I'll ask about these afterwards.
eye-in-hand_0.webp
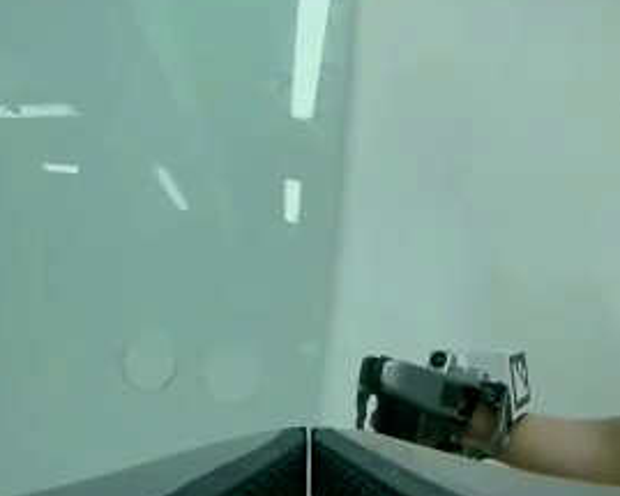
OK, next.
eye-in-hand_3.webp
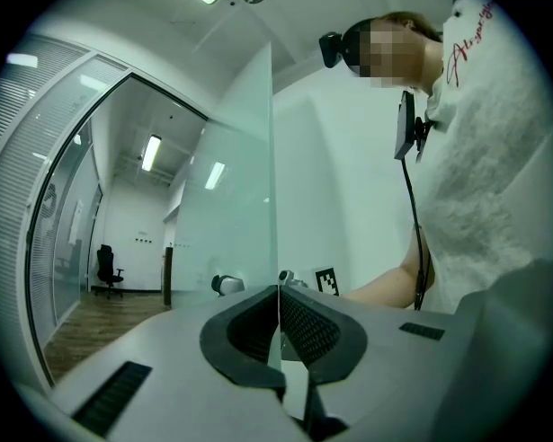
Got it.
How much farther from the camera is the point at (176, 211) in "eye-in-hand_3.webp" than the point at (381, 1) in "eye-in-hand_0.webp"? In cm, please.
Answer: 199.0 cm
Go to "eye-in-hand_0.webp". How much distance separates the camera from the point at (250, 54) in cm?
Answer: 67.3 cm
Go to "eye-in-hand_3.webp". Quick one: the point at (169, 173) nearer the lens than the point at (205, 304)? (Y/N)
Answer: N
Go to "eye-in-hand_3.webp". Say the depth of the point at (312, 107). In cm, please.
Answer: 72.4 cm
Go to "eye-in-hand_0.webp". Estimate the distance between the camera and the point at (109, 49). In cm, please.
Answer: 67.5 cm
